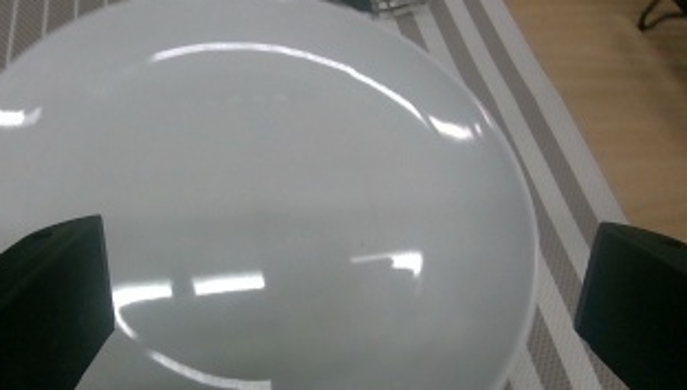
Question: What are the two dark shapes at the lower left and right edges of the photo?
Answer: They are the fingers of the gripper.

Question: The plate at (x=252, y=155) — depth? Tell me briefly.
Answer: About 19.1 cm.

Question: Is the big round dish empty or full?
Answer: Empty

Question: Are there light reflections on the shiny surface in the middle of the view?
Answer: Yes, several bright reflections show on it.

